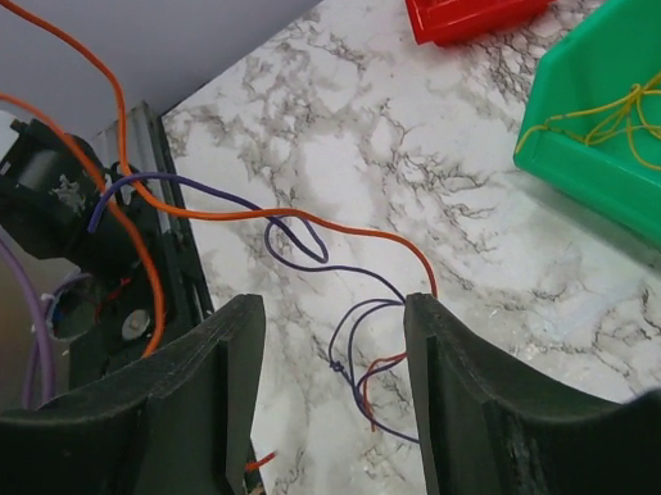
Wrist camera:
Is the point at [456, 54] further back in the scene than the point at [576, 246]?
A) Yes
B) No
A)
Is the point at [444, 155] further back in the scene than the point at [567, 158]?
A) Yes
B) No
A)
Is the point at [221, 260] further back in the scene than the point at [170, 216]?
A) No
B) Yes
A)
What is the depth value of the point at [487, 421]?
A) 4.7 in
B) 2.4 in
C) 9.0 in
B)
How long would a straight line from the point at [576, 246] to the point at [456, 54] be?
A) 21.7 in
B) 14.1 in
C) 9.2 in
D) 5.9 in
C)
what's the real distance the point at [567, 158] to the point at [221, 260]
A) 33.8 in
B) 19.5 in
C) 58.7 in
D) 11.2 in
D)
